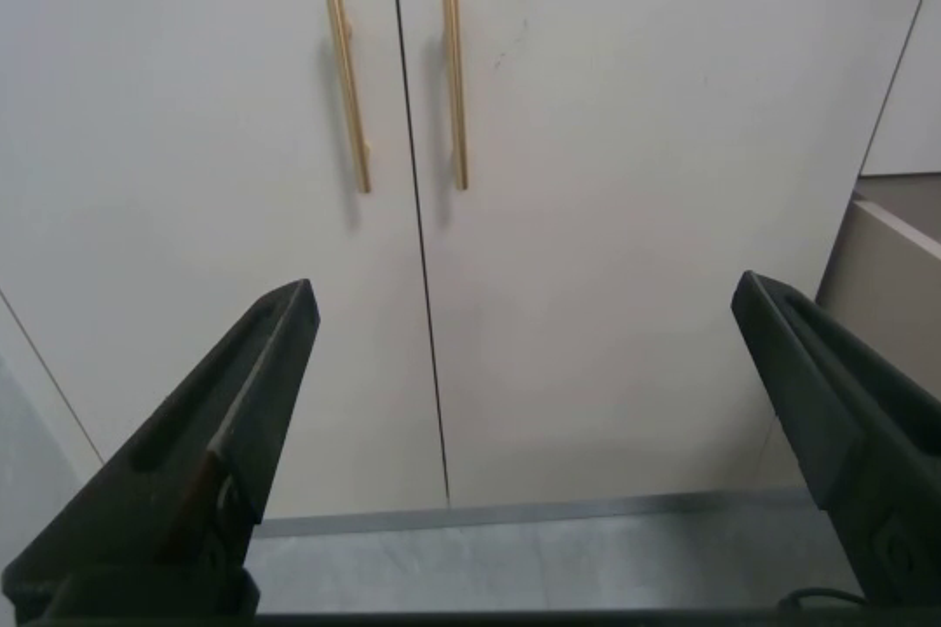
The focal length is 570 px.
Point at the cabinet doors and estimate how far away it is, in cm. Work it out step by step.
Location: (628, 263)
Edges: (426, 252), (830, 252)
Span in the image = 830 - 426 = 404 px
Real span ≈ 40.5 cm
Distance = focal length × real span / span in the image = 570 × 40.5 / 404 = 57.1 cm
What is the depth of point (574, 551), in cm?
86.1
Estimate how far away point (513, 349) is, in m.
0.60
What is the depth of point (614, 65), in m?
0.44
